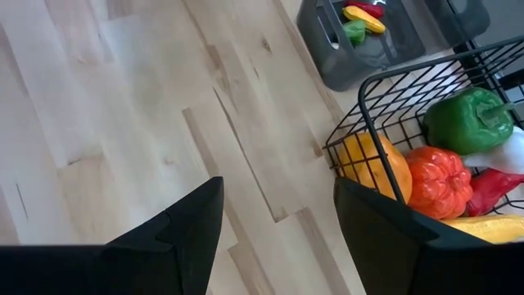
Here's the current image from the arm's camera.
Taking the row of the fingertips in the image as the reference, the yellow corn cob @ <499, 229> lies below it.
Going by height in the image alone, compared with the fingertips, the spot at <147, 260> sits lower.
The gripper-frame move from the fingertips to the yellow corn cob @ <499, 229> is 24.6cm to the right, 12.8cm down and 13.8cm forward.
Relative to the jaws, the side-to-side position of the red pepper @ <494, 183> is 27.0cm to the right.
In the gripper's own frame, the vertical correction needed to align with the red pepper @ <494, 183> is 9.9cm down.
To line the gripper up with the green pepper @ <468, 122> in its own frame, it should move 21.4cm to the right and 2.1cm down.
